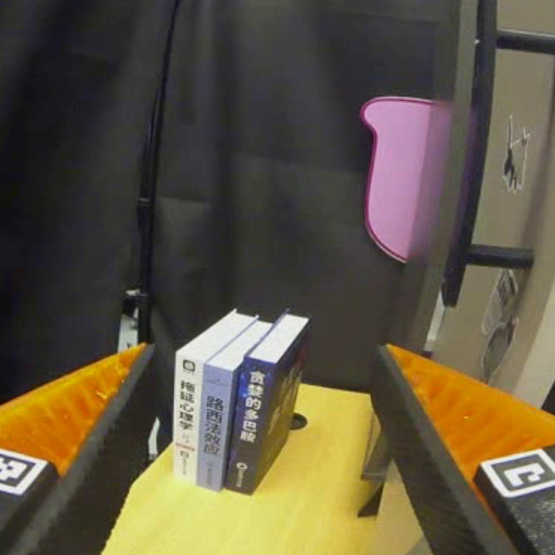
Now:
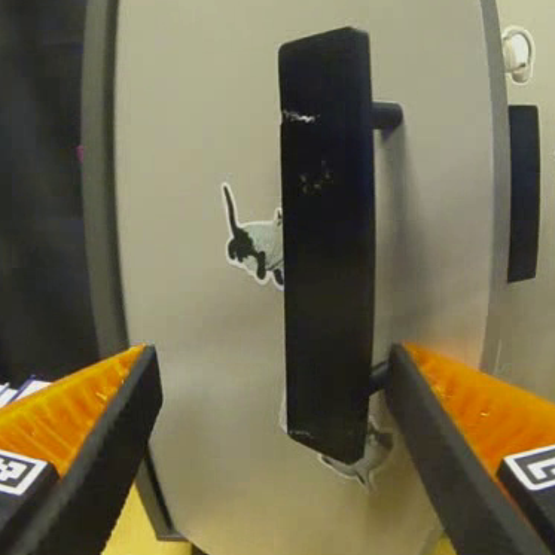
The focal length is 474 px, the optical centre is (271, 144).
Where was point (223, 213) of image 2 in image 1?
out of view
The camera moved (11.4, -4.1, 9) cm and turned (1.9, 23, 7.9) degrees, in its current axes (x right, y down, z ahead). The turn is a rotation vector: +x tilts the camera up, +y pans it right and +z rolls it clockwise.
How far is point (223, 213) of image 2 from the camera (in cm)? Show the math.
Same point in image 1: out of view, so can't triangulate
Estimated depth ≈ 21.8 cm
